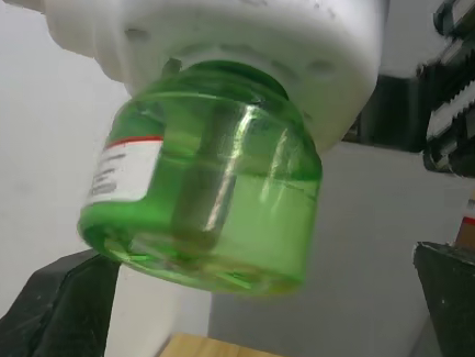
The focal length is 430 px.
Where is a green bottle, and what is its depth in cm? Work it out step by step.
Pixel: (205, 188)
Edge pixels: (183, 284), (238, 64)
Apparent size = sqrt((238 - 183)**2 + (284 - 64)**2) = 227 px
Physical size ~ 4.0 cm
Depth = focal length * physical size / apparent size = 430 * 4.0 / 227 = 7.6 cm
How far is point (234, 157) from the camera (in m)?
0.073
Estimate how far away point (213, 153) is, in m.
0.073
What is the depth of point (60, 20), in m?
0.080
